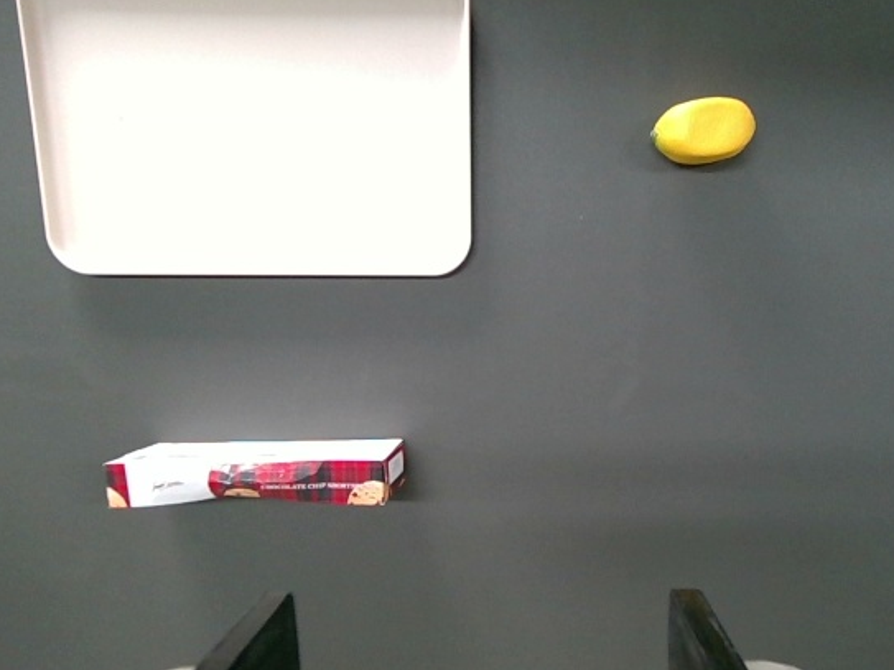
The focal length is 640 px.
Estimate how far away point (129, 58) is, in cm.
54.7
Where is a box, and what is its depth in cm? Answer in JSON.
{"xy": [257, 474], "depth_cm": 53.1}
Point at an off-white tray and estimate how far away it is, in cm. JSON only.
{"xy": [257, 259], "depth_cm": 57.8}
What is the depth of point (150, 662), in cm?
64.4
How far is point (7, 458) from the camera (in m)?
0.606
